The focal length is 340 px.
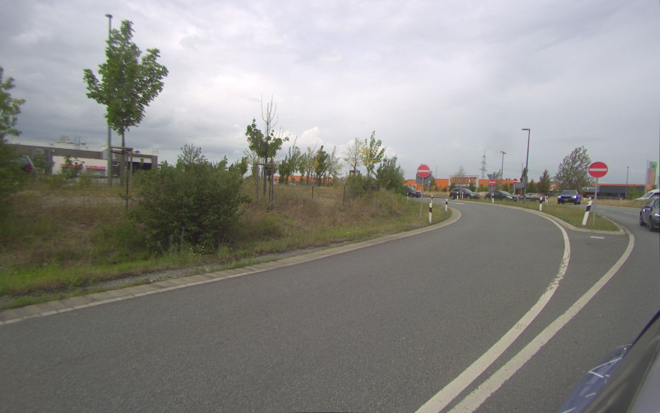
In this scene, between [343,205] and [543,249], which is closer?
[543,249]

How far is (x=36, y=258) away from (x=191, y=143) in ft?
91.7

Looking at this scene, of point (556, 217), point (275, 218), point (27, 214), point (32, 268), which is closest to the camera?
point (32, 268)

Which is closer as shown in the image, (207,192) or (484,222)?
(207,192)

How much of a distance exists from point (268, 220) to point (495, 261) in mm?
8478

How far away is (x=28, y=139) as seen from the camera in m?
45.8

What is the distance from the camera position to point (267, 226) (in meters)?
12.8

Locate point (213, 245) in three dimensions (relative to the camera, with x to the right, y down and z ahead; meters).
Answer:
(-3.29, 1.22, 10.06)

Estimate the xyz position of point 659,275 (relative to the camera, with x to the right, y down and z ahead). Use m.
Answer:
(6.52, 1.37, 6.67)

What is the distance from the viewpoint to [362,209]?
20.3m

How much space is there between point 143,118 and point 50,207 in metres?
6.59

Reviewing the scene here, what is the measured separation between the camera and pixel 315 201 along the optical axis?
16905mm

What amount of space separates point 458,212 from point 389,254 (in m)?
17.3

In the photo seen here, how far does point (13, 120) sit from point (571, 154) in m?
83.3

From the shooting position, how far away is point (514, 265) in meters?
7.61

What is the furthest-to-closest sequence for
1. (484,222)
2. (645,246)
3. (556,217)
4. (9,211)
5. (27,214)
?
(556,217) → (484,222) → (645,246) → (27,214) → (9,211)

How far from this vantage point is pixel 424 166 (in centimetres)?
2001

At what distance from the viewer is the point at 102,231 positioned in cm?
914

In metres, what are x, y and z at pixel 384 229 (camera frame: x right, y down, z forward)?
(2.53, 1.11, 14.72)

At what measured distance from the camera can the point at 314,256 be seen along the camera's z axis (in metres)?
8.86

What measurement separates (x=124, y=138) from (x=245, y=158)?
710 inches

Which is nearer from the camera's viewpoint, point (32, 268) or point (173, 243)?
point (32, 268)

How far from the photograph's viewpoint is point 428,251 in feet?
31.2
